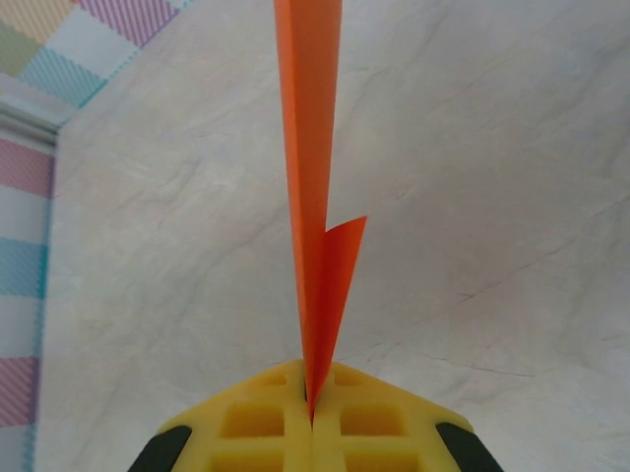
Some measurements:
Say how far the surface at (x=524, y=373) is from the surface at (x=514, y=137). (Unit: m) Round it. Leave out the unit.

0.13

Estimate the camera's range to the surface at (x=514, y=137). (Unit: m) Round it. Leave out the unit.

0.23

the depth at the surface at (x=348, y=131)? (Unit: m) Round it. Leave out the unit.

0.30

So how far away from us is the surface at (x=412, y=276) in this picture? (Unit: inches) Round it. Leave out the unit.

10

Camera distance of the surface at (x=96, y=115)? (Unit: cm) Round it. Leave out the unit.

57

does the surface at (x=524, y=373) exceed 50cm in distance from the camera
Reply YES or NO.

NO

